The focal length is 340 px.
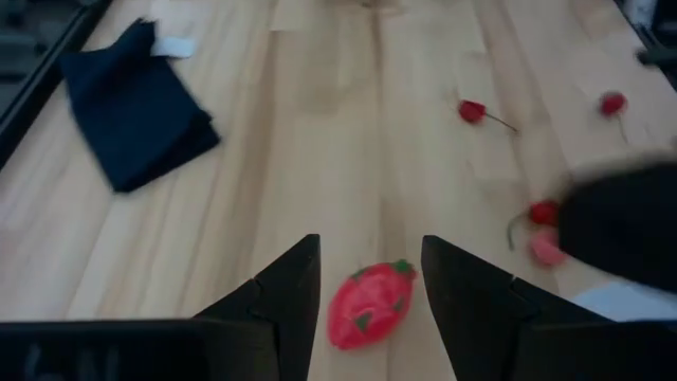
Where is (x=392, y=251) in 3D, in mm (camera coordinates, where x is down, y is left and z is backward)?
(49, -45, -294)

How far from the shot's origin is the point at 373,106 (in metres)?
0.384

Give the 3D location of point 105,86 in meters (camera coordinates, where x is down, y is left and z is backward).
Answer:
(-0.122, 0.268, -0.385)

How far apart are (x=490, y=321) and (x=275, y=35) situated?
47.2 centimetres

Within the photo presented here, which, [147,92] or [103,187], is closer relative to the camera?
[103,187]

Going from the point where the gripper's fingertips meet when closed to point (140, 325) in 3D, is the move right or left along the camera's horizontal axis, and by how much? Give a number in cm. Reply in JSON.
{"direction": "left", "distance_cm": 3.1}

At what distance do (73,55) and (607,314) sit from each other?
1.994 feet

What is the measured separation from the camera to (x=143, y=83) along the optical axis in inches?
15.63

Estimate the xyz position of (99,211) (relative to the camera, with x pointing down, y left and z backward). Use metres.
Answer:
(0.016, 0.227, -0.320)

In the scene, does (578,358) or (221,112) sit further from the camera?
(221,112)

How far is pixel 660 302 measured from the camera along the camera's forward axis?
263mm

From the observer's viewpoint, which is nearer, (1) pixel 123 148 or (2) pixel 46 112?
(1) pixel 123 148

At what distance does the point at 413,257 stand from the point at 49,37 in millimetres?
537

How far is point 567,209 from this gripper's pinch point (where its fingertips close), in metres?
0.068

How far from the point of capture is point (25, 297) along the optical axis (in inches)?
10.95

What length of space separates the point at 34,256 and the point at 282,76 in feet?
0.994

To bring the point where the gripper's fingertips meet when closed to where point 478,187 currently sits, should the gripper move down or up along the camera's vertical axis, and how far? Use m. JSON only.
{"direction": "up", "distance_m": 0.025}

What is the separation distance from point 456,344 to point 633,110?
0.433 meters

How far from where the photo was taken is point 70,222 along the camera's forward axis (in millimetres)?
314

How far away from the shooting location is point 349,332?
0.745 ft

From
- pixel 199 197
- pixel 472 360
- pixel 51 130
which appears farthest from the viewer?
pixel 51 130

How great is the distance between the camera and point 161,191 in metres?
0.331

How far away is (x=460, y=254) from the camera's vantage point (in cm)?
8.9

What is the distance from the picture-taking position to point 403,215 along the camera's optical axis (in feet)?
1.023

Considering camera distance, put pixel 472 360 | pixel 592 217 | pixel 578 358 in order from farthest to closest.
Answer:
pixel 592 217
pixel 472 360
pixel 578 358

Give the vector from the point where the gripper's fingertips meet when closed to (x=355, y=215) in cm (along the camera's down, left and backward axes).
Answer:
(0.0, -0.3, -20.3)

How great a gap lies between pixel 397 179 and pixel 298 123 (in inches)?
4.93
